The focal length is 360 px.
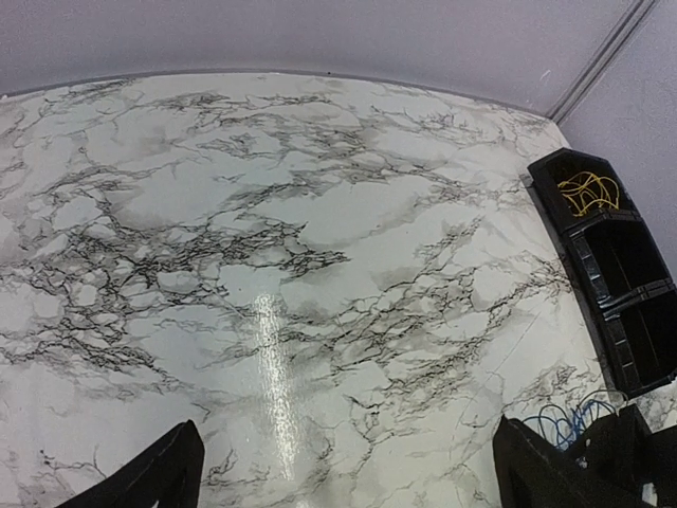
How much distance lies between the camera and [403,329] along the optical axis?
1.086 feet

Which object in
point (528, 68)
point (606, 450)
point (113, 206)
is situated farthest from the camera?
point (528, 68)

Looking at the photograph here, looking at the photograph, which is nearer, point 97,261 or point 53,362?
point 53,362

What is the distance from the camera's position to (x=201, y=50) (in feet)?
1.438

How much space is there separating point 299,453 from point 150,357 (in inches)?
5.70

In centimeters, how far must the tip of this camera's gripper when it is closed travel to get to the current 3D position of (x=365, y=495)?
20.8

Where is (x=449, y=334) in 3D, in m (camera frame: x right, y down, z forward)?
(0.103, 0.073, 0.340)

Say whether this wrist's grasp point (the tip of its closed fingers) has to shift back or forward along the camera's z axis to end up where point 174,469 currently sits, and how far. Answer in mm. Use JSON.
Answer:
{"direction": "back", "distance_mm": 17}

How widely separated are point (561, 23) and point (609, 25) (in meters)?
0.140

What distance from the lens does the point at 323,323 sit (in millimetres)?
314

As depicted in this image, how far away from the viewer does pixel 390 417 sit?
287 millimetres

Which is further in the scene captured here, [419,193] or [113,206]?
[419,193]

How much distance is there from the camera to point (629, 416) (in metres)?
0.181

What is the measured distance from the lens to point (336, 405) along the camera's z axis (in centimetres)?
28.1

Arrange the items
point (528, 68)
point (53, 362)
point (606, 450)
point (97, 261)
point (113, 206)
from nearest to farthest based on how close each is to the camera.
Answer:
point (606, 450), point (53, 362), point (97, 261), point (113, 206), point (528, 68)

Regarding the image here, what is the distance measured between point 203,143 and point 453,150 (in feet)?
1.118

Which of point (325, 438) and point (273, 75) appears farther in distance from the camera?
point (273, 75)

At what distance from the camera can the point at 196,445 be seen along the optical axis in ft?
0.299

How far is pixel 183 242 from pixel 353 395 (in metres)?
0.209

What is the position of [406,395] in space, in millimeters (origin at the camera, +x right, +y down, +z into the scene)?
(55, 119, 300)

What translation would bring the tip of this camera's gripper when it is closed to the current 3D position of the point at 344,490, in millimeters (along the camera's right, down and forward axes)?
(-2, 131, 154)

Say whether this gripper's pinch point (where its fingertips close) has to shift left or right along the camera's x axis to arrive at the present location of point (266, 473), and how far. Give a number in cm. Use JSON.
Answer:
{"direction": "left", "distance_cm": 6.3}

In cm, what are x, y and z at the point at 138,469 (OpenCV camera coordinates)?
(-4.8, 4.8, 6.3)

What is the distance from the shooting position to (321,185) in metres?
0.390

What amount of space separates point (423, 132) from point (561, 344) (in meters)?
0.344

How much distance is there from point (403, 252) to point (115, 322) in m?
0.289

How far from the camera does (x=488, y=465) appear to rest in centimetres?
28.2
